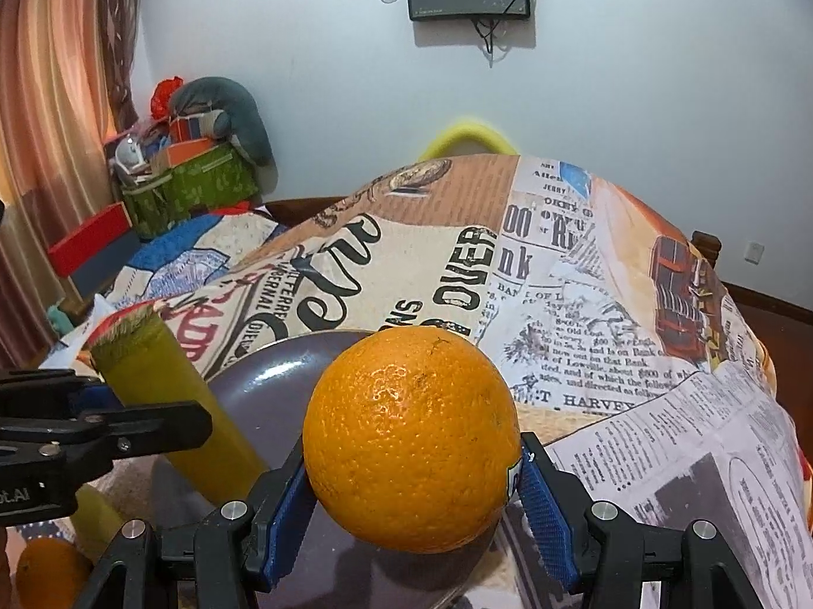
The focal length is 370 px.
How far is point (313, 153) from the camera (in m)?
1.33
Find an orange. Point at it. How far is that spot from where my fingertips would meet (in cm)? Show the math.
Where the fingertips would meet: pixel (418, 451), depth: about 12.9 cm
Orange: pixel (412, 442), depth: about 7.8 cm
Ahead = object depth - fingertip depth = 7.8 - 12.9 = -5.1 cm
Right of the fingertips: about -0.2 cm
Down from the fingertips: about -1.6 cm
Straight-line distance = sqrt(ahead^2 + right^2 + down^2) = sqrt((-5.1)^2 + (-0.2)^2 + (-1.6)^2) = 5.3 cm
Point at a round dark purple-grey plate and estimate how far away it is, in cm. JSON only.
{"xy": [349, 593], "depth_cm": 12.9}
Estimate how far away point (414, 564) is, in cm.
13.7
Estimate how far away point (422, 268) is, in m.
0.34
